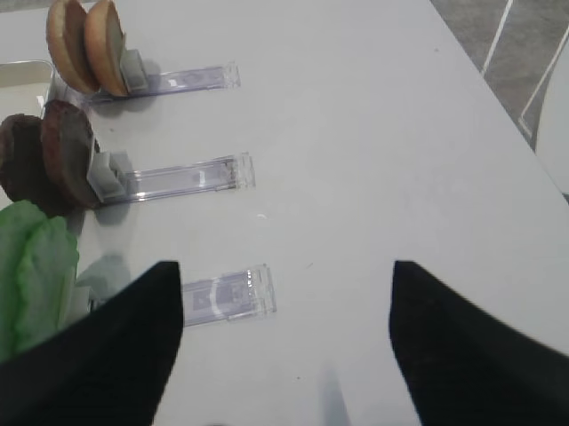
In camera coordinates, the lettuce at <36, 276> has a depth of 23 centimeters.
Looking through the camera, the surface at <364, 276> is about 33 centimeters away.
The depth of the surface at <311, 211> exceeds that of the surface at <228, 375> by 8 centimeters.
